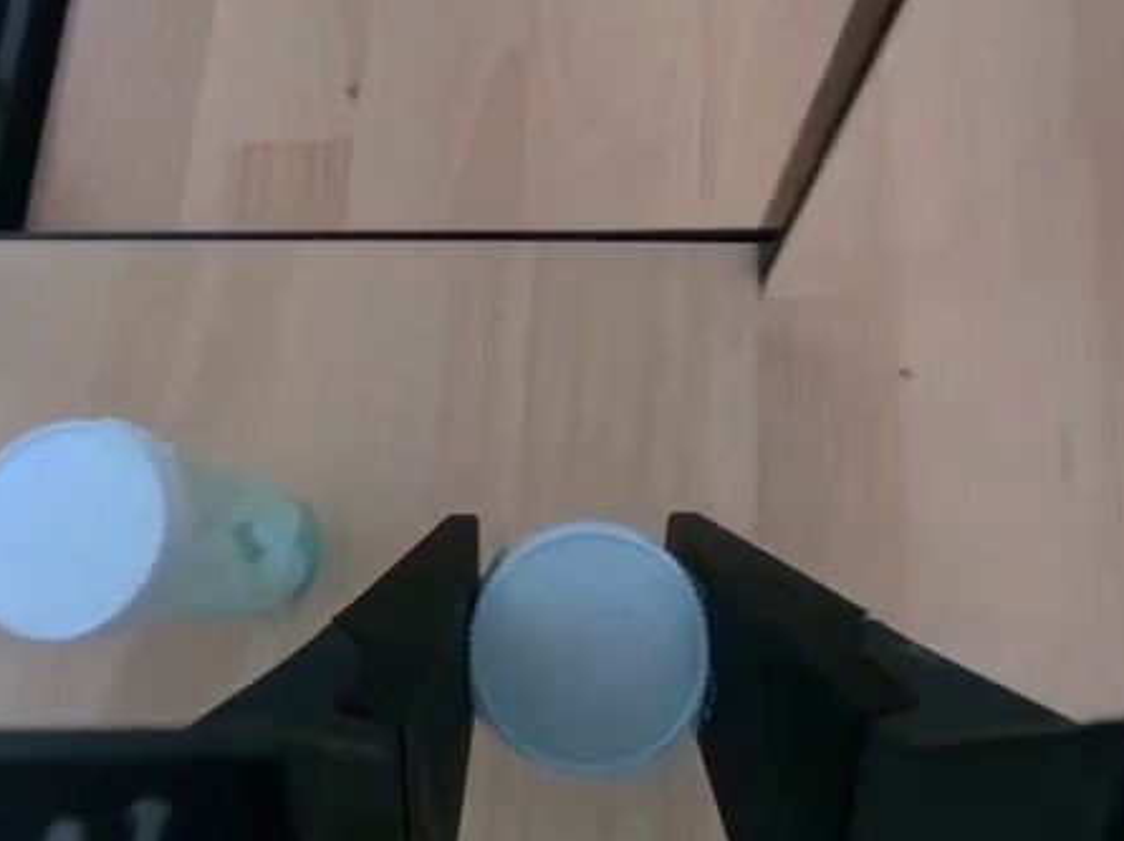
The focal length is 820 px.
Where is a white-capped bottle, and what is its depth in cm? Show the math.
Location: (589, 645)
Opposite edges: (589, 521), (589, 776)
Apparent size = 776 - 521 = 255 px
Actual size ~ 2.6 cm
Distance from the camera = focal length * actual size / apparent size = 820 * 2.6 / 255 = 8.4 cm
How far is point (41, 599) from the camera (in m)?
0.10
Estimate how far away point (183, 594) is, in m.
0.11
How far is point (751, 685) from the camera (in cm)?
8.2
